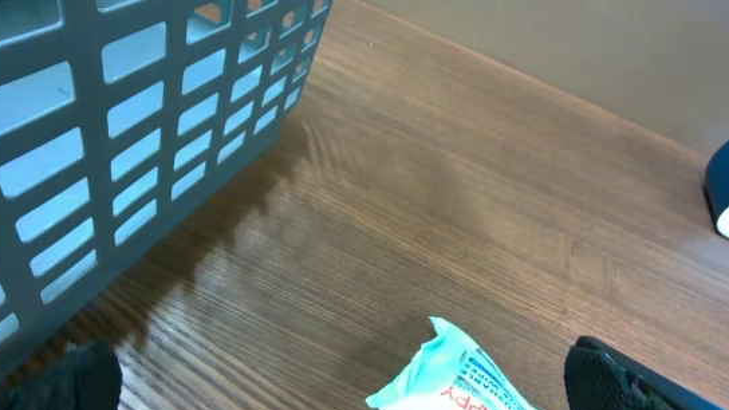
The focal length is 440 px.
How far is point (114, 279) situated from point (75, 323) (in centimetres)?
2.9

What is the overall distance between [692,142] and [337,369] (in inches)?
21.78

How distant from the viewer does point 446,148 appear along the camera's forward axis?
0.407 m

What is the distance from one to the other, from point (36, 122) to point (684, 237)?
0.488 m

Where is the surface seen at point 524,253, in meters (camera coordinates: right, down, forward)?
(0.121, 0.037, 0.337)

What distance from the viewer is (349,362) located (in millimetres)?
237

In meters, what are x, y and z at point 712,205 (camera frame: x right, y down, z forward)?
(0.348, 0.001, 0.448)

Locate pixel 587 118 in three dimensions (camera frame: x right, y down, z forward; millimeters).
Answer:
(266, -103, 531)

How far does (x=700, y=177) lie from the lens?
0.504m

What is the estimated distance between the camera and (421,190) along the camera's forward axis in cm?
35.5

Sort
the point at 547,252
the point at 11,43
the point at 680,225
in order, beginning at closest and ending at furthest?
the point at 11,43 < the point at 547,252 < the point at 680,225

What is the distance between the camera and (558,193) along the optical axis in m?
0.405

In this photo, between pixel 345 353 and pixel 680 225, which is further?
pixel 680 225

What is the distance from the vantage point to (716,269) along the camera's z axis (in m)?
0.391

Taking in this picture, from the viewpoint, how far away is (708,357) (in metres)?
0.315

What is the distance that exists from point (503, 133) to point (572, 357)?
1.274 ft

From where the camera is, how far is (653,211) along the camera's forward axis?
1.407 feet

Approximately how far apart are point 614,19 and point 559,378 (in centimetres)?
43.0

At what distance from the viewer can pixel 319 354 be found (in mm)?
236

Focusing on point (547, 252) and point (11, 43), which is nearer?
point (11, 43)

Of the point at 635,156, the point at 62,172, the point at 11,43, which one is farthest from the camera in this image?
the point at 635,156

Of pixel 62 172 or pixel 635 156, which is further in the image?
pixel 635 156

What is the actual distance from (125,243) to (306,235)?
0.381 feet
